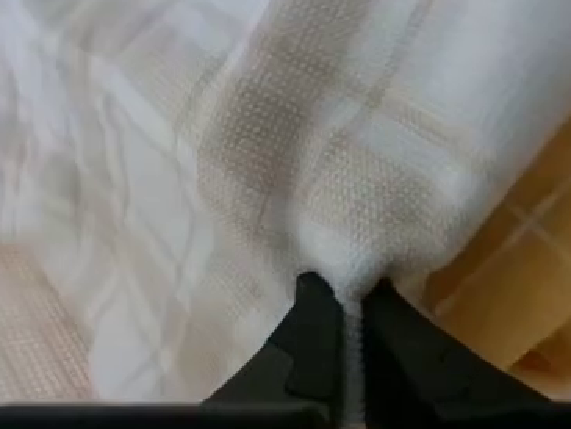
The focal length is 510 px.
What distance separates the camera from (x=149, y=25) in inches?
6.15

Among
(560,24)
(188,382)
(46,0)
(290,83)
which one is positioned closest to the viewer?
(560,24)

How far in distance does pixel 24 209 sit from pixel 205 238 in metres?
0.141

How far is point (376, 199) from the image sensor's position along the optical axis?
0.103 meters

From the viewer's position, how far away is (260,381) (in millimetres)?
63

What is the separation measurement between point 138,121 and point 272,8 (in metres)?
0.061

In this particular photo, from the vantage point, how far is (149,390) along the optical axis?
16.9cm

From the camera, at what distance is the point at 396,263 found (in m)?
0.099

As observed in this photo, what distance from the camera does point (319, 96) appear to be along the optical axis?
0.377ft

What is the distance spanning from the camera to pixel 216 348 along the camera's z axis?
0.140m

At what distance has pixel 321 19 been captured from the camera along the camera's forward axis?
0.369 feet

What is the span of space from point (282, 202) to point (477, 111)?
4.7 centimetres

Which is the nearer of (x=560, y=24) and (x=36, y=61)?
(x=560, y=24)

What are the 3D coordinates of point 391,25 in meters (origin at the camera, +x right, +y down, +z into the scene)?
(0.023, -0.041, 0.108)

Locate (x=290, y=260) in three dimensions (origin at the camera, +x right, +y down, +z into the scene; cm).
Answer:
(0.1, 1.1, 11.8)

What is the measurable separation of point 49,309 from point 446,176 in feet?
0.643

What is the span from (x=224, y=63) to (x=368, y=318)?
0.076 meters

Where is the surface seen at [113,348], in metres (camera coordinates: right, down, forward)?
(-0.064, 0.050, 0.190)

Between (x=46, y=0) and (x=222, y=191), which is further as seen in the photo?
(x=46, y=0)

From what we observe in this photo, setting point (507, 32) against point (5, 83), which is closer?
point (507, 32)

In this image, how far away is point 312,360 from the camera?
6.8 cm

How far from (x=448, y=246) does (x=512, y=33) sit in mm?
42

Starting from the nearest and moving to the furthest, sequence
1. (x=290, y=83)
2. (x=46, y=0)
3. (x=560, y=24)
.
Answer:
(x=560, y=24) < (x=290, y=83) < (x=46, y=0)
